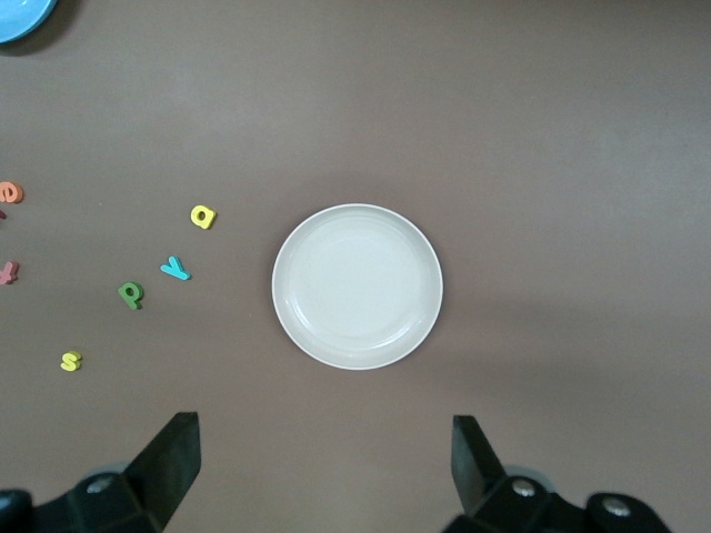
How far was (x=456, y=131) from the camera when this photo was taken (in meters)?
0.489

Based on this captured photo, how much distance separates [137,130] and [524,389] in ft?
1.869

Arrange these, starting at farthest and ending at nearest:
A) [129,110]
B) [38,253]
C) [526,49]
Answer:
[38,253] → [129,110] → [526,49]

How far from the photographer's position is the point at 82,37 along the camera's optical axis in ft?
1.608

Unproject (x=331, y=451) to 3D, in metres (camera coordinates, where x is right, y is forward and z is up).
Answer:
(-0.035, 0.569, -0.243)

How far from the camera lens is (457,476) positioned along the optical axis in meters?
0.142

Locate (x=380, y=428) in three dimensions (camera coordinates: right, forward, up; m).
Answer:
(0.029, 0.560, -0.209)

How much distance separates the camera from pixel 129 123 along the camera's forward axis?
50.5cm

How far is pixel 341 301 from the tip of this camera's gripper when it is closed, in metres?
0.363

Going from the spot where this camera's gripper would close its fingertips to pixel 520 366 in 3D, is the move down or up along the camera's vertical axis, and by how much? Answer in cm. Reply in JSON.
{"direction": "down", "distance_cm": 6.4}

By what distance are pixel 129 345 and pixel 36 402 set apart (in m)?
0.163

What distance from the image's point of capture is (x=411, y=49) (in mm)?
476

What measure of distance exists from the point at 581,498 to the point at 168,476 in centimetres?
61.0

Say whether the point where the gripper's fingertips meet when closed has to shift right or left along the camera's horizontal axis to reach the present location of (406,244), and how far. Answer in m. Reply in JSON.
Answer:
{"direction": "right", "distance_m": 0.067}

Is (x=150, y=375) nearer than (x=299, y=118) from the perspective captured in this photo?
No

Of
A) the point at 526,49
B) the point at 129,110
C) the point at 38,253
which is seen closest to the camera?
the point at 526,49

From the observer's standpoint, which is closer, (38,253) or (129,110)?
(129,110)

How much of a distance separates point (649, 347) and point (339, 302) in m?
0.384

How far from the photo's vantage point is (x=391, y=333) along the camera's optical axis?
1.733 feet

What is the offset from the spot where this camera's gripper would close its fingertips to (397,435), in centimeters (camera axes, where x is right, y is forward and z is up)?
(6.2, 39.7, -15.9)

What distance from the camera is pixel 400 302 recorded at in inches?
20.56

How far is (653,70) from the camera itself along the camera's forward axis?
46.8 centimetres

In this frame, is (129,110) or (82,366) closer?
(129,110)

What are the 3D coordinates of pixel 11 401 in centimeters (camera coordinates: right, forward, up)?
(-47.2, 58.1, -18.2)

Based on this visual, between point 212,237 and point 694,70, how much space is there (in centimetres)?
57.7

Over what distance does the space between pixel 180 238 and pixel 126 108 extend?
163mm

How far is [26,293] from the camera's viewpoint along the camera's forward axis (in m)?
0.551
